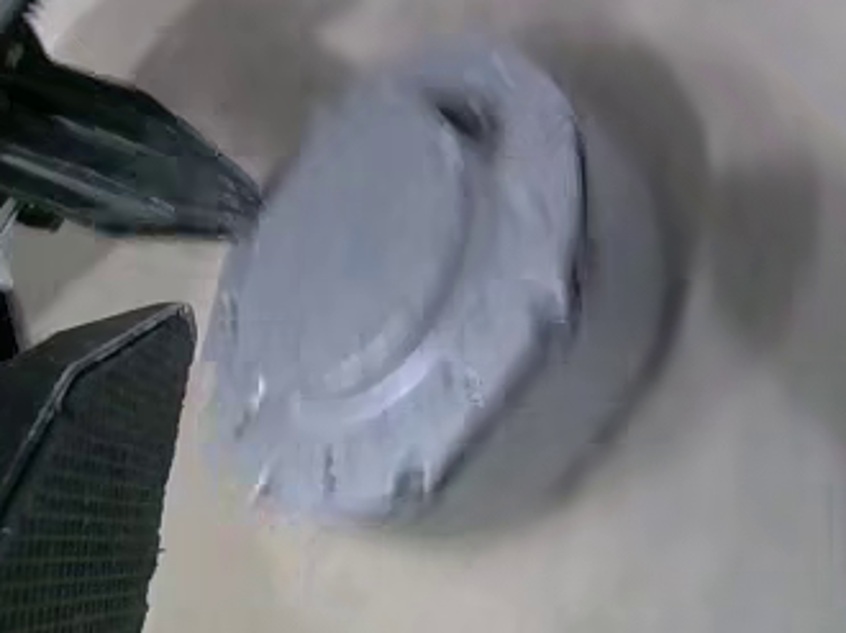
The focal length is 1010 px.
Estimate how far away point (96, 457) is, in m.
0.08
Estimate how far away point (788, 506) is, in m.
0.15
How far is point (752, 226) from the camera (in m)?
0.17
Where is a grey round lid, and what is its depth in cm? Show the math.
Pixel: (398, 288)
Endpoints: (270, 497), (538, 69)
Size in pixels = sqrt((538 - 270)^2 + (497 - 69)^2) = 505 px
Physical size ≈ 8.7 cm
Depth = focal length * physical size / size in pixels = 1010 * 8.7 / 505 = 17.4 cm
